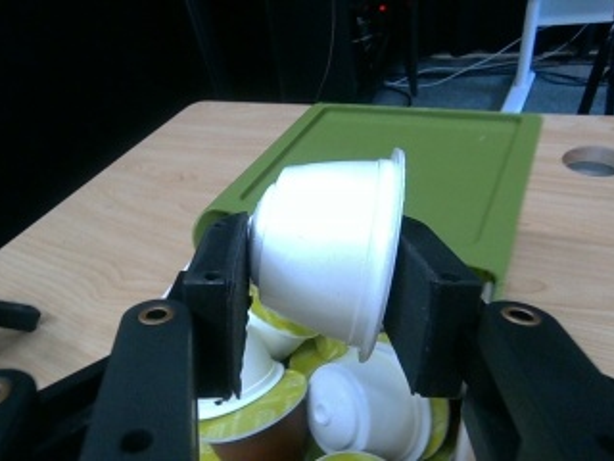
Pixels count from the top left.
Which is farther away in this picture, the surface at (354,112) or the surface at (106,143)? surface at (106,143)
Which lies at a shorter distance from the camera: the surface at (43,275) or the surface at (580,302)? surface at (580,302)
What's the camera's distance to the surface at (154,406) (millimetres)? Digits only. 50
So how far is the surface at (154,406) from the surface at (43,275) (millimetres)? Digits only. 434
Estimate the true distance between the surface at (45,410) and the surface at (106,143). In millimetres, please. Digits only. 1328
